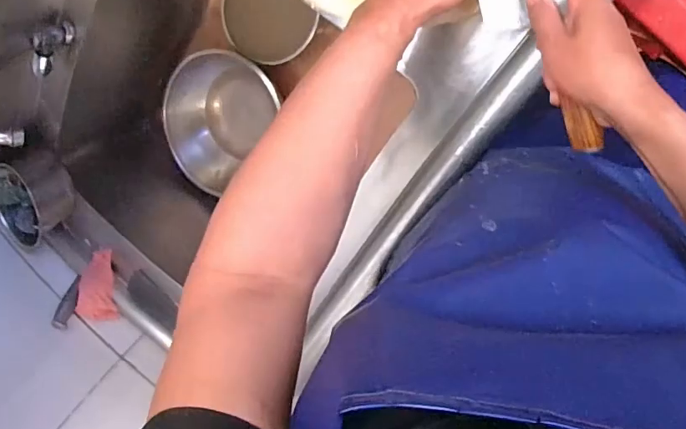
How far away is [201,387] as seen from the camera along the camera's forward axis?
266 mm

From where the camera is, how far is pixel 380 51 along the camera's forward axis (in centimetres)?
37.3

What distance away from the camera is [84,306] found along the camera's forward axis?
82.8 centimetres

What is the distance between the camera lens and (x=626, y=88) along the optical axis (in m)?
0.32

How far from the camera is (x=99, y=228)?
35.56 inches

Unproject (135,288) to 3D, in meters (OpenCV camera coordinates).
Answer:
(-0.385, 0.130, 0.881)

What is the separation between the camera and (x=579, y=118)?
0.39 meters

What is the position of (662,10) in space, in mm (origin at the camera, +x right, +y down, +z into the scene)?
(464, -318, 626)

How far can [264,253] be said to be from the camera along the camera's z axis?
33.3 cm

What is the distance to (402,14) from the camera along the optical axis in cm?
37.7

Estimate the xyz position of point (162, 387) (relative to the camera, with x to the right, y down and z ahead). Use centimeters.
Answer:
(-11.2, 9.8, 28.0)

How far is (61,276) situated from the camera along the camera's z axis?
86.5cm
